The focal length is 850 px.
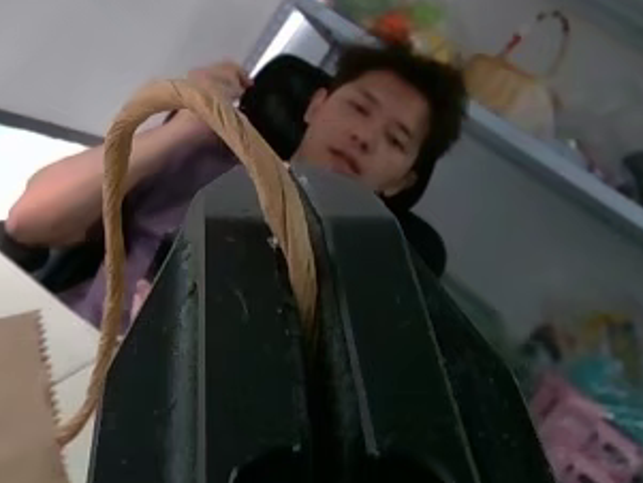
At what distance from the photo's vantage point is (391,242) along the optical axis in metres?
0.077

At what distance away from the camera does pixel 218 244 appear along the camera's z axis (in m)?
0.071

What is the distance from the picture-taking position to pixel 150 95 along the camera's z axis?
0.105m

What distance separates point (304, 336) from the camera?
0.229 feet

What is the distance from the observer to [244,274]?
0.068 meters

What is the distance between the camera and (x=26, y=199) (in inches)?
41.38

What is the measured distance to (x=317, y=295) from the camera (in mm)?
72
